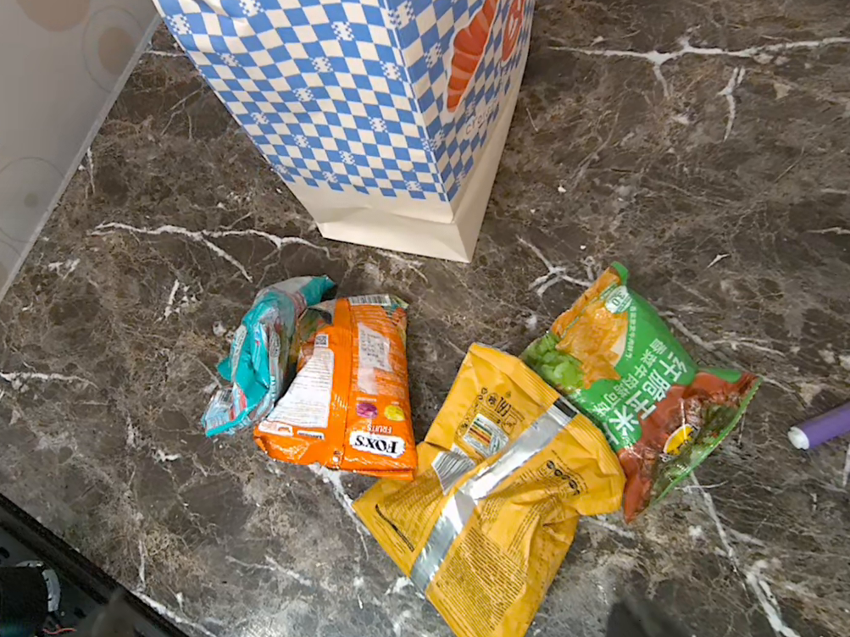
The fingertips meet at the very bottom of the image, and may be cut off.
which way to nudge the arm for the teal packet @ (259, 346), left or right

left

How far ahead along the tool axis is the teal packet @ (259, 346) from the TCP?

31.7 centimeters

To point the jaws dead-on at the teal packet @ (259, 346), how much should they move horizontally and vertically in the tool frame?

8.9 centimeters left / 13.2 centimeters down

